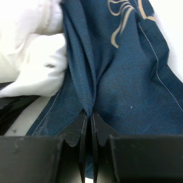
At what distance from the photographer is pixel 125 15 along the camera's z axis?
183mm

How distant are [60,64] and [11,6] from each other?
0.07 m

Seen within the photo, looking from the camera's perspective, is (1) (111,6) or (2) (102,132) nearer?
(2) (102,132)

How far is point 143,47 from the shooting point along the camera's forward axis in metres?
0.18

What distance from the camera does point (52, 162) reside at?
0.03m

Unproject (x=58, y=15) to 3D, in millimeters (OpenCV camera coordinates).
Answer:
(-37, -85, 165)

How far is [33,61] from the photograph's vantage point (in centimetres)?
14.8

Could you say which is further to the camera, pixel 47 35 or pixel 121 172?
pixel 47 35

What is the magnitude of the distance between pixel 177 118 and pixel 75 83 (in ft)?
0.40

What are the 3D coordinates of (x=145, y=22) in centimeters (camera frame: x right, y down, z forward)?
(6.9, -8.8, 19.2)

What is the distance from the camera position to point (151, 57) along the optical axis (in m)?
0.18

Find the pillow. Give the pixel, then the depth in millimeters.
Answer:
[33, 72], 146 millimeters

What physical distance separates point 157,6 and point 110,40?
0.10 m

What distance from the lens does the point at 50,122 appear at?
167 millimetres

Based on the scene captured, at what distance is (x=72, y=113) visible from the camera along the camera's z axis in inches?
6.42

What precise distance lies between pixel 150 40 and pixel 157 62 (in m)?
0.03

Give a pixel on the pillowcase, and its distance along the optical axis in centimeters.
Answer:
(129, 84), 15.8 centimeters

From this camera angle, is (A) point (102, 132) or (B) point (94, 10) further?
(B) point (94, 10)

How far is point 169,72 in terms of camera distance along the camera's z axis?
7.21 inches
